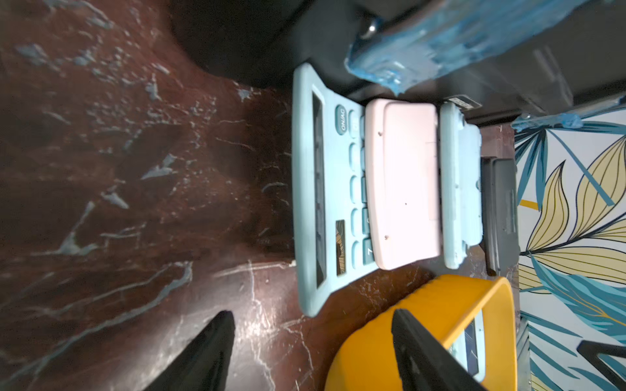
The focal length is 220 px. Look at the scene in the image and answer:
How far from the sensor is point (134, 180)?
0.101m

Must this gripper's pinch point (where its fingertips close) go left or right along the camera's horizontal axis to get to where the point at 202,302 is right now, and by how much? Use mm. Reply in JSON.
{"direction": "left", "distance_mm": 59}

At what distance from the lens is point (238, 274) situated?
0.421 feet

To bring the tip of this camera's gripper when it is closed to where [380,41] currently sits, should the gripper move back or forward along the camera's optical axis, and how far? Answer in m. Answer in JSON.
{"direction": "back", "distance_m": 0.021}

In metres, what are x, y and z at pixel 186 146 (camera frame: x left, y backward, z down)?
(0.065, -0.113, -0.024)

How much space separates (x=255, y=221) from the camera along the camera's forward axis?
13.5 centimetres

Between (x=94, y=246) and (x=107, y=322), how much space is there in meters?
0.031

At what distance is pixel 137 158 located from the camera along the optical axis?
101 mm

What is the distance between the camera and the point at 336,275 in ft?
0.457

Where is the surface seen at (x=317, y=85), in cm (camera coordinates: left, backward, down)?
(-0.3, -11.9, -5.6)

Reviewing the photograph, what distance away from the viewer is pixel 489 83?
129mm

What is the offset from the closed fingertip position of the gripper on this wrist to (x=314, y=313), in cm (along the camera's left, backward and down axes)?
(-0.1, -1.3, 0.4)

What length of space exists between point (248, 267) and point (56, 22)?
0.431ft

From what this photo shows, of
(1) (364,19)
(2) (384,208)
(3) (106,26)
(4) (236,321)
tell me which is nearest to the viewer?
(1) (364,19)

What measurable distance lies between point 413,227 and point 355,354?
9.5cm

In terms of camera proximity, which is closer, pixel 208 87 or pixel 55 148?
pixel 55 148

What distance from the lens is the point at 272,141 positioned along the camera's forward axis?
0.471ft

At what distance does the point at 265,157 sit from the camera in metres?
0.140

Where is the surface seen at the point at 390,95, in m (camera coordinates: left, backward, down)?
(-0.057, -0.159, -0.067)

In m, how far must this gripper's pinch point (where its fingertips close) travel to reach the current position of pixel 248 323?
0.057

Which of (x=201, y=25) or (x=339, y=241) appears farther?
(x=339, y=241)

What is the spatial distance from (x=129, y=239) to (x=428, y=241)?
187 millimetres

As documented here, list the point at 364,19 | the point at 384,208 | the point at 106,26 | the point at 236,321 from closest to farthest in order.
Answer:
the point at 364,19 < the point at 106,26 < the point at 236,321 < the point at 384,208

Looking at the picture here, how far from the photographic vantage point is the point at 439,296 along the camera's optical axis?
0.685 ft

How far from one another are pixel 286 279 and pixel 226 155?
84 mm

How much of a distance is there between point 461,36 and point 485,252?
0.232 meters
